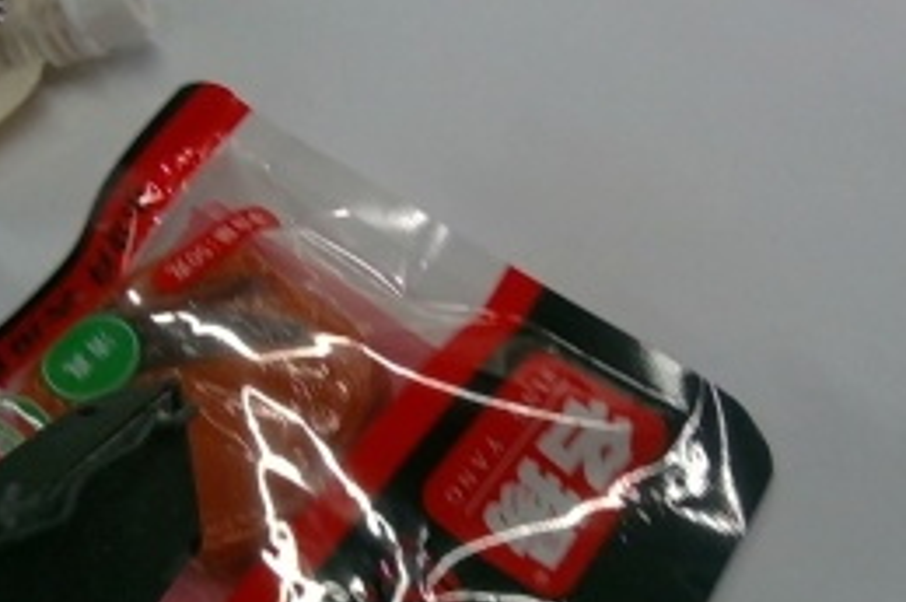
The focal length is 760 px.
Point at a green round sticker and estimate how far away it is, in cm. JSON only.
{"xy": [89, 362], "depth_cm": 13.6}
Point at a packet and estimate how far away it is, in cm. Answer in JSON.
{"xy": [480, 481], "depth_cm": 14.0}
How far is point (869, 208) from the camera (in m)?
0.192
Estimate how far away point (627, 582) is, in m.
0.138
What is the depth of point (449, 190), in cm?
19.1
